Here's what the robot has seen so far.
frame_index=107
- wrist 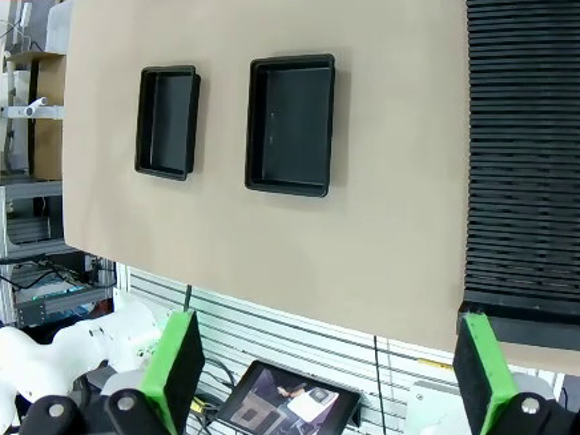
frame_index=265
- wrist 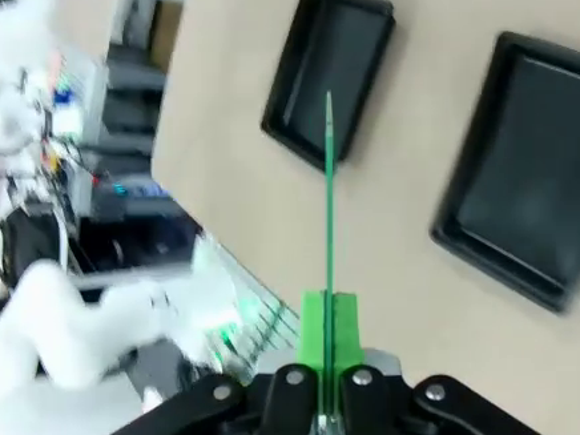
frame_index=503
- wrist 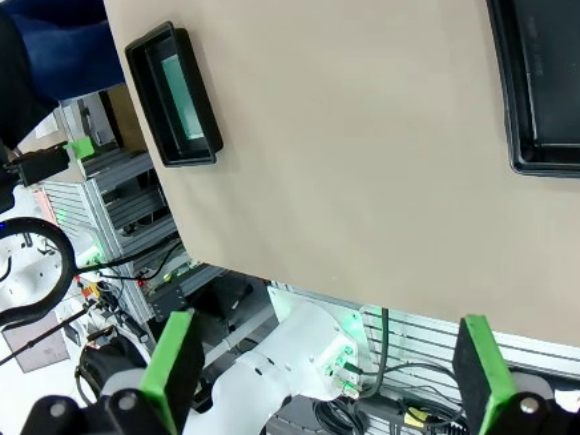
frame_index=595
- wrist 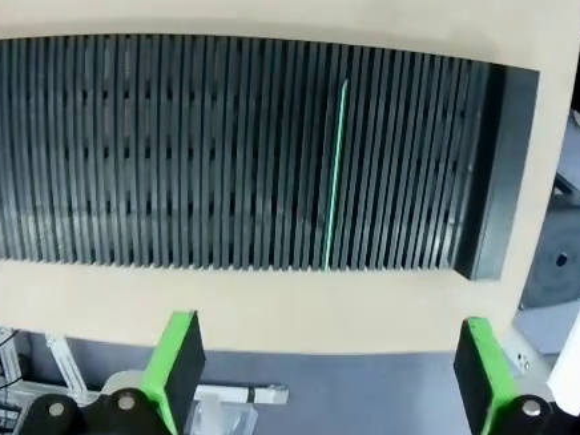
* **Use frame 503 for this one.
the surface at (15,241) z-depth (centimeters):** 223.7
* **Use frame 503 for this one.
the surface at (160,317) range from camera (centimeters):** 186.8
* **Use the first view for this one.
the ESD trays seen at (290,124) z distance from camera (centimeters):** 67.5
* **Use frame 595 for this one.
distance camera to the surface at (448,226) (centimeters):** 38.0
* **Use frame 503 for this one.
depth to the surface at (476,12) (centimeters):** 31.9
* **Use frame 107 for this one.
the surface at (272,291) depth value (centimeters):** 73.0
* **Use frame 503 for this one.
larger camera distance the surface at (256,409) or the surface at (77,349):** surface at (77,349)
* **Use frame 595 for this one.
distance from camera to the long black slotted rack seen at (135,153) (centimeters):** 33.3
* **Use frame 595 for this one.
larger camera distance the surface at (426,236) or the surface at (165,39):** surface at (426,236)
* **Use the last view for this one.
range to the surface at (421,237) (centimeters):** 38.1
